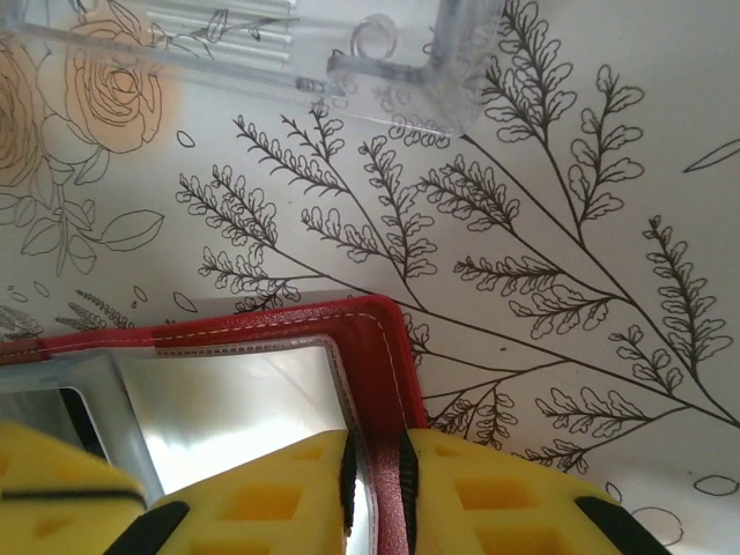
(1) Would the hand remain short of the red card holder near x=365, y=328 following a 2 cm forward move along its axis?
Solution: no
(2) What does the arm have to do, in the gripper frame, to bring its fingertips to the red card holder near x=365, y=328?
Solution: left: 0.3 cm, then up: 2.5 cm, then forward: 0.7 cm
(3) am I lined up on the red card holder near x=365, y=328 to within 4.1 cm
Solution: yes
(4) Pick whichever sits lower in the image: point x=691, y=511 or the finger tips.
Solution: point x=691, y=511
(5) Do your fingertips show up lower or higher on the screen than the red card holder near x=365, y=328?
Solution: lower
